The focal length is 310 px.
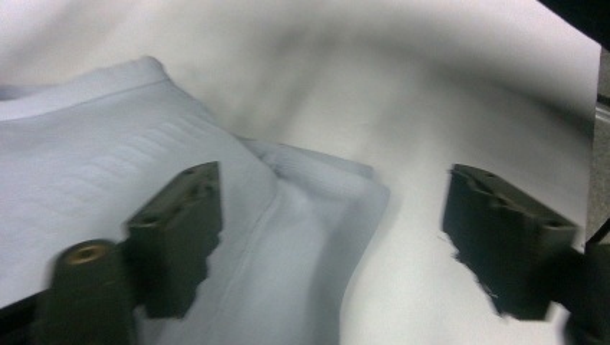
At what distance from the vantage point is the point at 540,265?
0.065 metres

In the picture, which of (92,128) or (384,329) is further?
(384,329)

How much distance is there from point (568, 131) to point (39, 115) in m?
0.298

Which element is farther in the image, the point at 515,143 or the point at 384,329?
the point at 515,143

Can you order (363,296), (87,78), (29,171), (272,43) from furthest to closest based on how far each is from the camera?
(272,43) → (363,296) → (87,78) → (29,171)

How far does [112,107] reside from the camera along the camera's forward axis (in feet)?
0.439

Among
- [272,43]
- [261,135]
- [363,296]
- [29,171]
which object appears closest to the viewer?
[29,171]

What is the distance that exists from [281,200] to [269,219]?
1.2cm

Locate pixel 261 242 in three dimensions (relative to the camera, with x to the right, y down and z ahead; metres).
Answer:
(-0.019, 0.031, 0.137)

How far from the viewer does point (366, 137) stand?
0.196 meters

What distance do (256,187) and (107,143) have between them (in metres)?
0.062

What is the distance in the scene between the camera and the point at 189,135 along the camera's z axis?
5.32 inches

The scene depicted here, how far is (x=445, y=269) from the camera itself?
16.7cm

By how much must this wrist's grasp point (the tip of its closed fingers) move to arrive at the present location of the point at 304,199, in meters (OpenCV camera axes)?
(-0.010, 0.006, 0.045)

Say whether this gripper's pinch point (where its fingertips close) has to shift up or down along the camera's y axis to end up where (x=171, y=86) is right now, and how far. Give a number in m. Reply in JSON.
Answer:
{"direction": "up", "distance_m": 0.049}

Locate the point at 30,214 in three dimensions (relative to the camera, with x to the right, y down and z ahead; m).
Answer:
(-0.093, 0.014, 0.105)

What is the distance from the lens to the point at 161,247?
0.066 m

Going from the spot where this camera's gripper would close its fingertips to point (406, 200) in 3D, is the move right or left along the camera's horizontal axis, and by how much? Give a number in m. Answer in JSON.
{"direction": "right", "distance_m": 0.049}

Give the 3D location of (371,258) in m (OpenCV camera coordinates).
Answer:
(0.036, 0.046, 0.168)

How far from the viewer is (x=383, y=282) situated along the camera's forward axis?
0.535 feet

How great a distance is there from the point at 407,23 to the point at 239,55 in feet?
0.423

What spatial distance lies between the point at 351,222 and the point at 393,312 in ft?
0.167

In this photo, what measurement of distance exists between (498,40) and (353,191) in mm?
178

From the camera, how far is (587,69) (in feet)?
0.752

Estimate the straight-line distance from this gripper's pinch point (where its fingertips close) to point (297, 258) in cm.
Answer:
4.6

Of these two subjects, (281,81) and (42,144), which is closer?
(42,144)

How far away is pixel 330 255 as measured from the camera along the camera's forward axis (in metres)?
0.151
